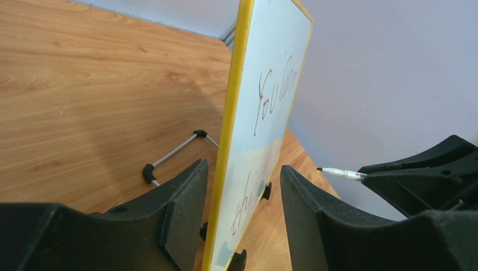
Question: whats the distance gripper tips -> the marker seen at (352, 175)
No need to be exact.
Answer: Approx. 7 inches

